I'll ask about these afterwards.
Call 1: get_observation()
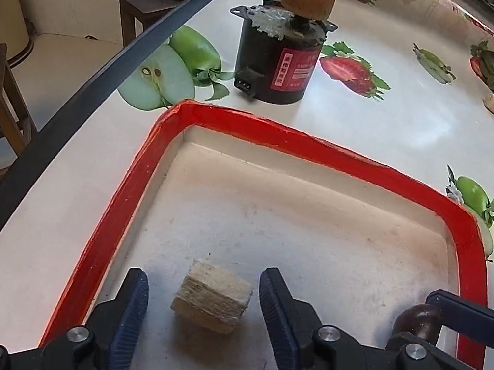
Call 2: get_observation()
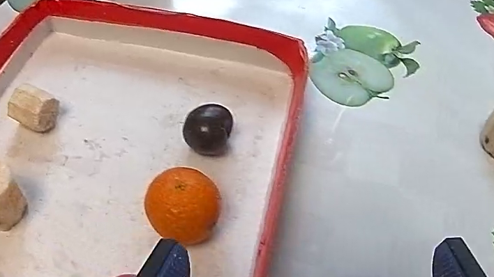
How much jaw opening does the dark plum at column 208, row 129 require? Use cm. It measures about 2.6 cm.
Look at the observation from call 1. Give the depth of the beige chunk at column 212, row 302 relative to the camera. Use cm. It's roughly 11.0 cm from the lens.
